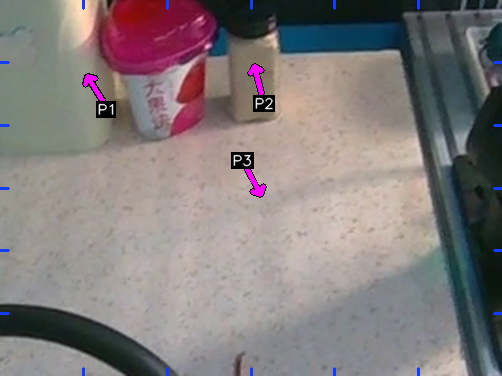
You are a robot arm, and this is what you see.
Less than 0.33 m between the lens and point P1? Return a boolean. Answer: False
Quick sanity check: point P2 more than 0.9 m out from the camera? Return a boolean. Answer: False
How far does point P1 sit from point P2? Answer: Best guess: 0.141 m.
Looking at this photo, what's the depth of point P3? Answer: I'd estimate 0.618 m.
